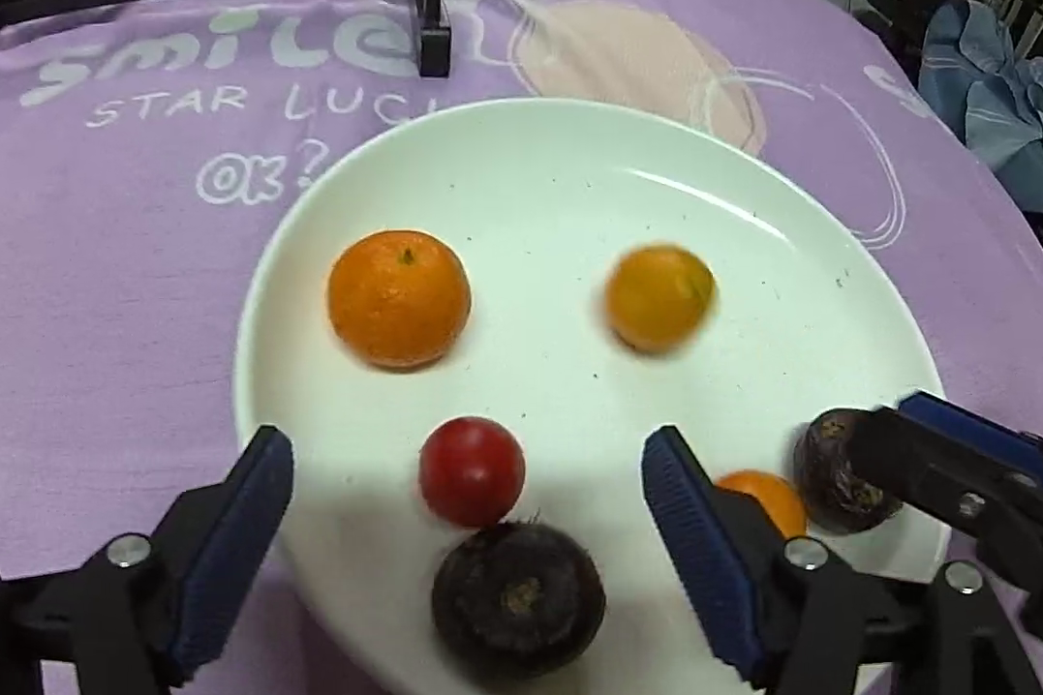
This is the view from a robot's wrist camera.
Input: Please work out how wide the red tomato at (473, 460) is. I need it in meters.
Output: 0.027
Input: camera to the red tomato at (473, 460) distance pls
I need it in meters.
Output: 0.143
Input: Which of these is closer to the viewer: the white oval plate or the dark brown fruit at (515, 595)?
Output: dark brown fruit
